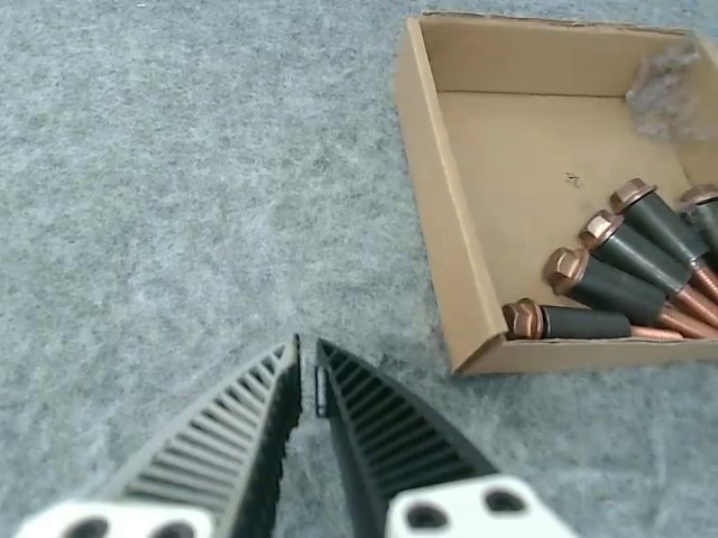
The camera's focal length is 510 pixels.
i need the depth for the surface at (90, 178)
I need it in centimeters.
20.4 cm.
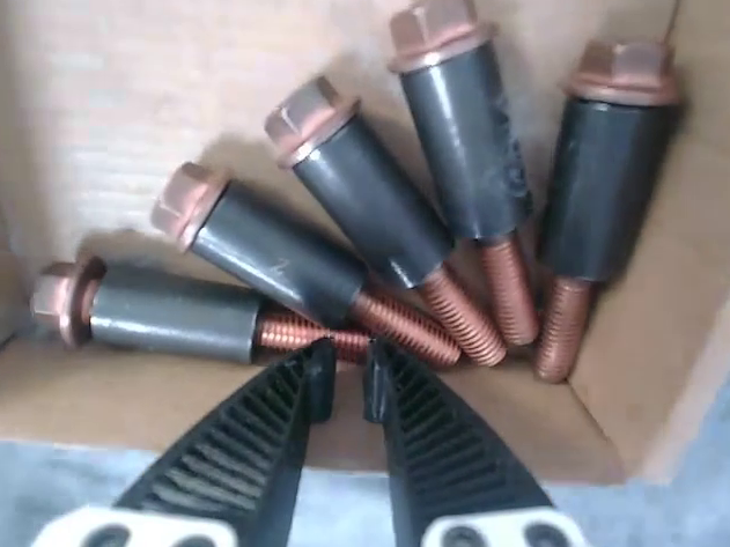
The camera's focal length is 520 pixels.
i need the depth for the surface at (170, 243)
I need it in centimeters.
12.1 cm.
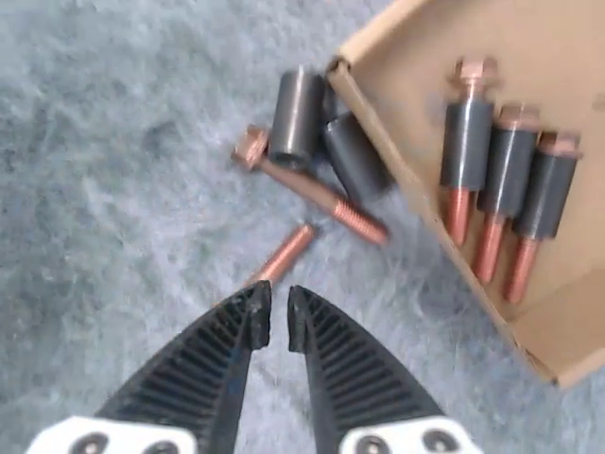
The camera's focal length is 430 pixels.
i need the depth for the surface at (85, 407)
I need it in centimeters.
18.1 cm.
